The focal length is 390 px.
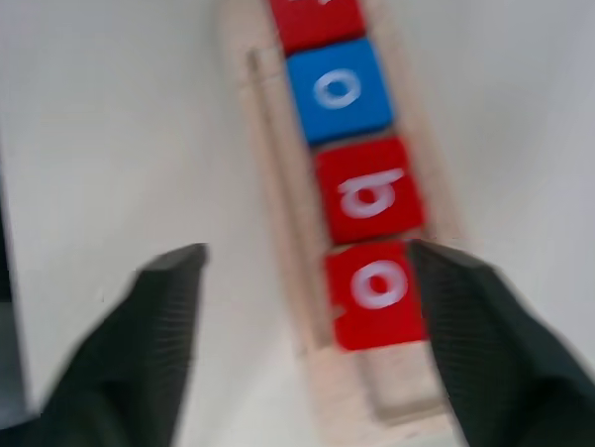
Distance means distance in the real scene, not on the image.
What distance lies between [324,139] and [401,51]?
0.148 feet

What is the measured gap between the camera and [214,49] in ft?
0.50

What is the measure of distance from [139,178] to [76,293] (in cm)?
4.9

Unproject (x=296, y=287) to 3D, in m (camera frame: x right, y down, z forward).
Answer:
(0.000, 0.020, 0.123)

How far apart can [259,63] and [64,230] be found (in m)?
0.10

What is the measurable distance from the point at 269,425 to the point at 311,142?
0.09 metres

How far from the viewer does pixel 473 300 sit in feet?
0.23

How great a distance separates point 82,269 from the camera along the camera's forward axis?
14.4cm

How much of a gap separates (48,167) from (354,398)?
0.476 feet

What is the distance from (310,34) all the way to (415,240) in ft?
0.26

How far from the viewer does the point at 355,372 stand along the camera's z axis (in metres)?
0.12

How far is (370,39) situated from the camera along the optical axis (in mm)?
132

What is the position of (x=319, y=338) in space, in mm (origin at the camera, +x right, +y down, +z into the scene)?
(7, 35, 120)

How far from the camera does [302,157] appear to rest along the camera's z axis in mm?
129

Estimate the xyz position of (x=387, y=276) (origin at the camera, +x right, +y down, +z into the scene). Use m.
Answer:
(0.025, 0.015, 0.110)

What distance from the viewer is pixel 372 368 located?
0.12 meters

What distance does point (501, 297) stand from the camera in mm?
70

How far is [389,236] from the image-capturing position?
0.12 meters
